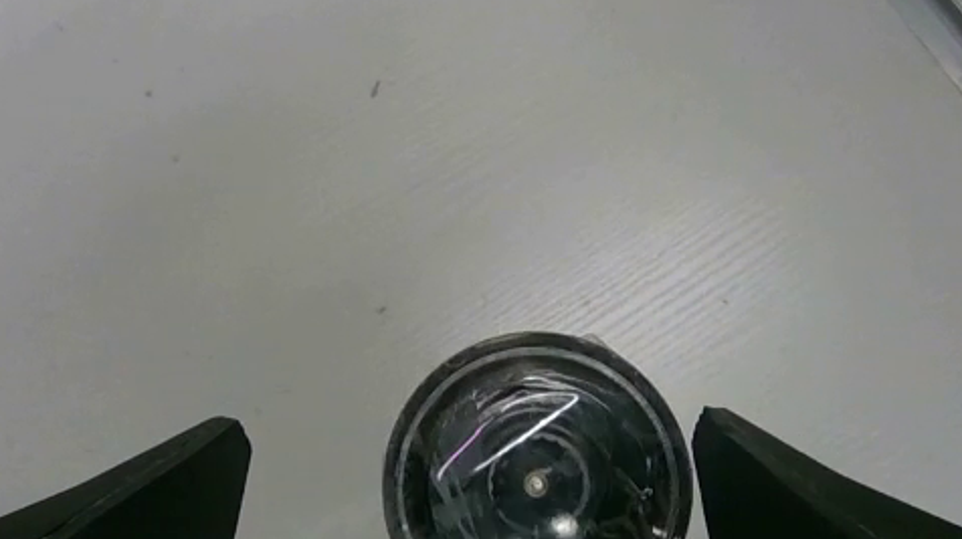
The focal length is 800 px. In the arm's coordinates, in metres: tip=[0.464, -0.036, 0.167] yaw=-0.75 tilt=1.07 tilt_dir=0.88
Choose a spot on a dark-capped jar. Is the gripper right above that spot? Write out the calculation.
Dark-capped jar: pixel (538, 483)
Going straight down, the gripper lands at: (475, 436)
Gap right in the picture: about 0.012 m
Gap up in the picture: about -0.010 m
Picture right, in the arm's axes = (cos(yaw), sin(yaw)) = (cos(-0.75), sin(-0.75)) = (0.732, -0.682)
Picture up, in the arm's axes = (-sin(yaw), cos(yaw)) = (0.682, 0.732)
Move = gap right * picture right + gap up * picture up = 0.012 * (0.732, -0.682) + (-0.010) * (0.682, 0.732) = (0.002, -0.016) m
New position = tip + move = (0.464, -0.036) + (0.002, -0.016) = (0.466, -0.052) m
Length of the move = sqrt(0.002^2 + (-0.016)^2) = 0.016 m
Lined up (within 0.02 m)? 0.016 < 0.02, so yes
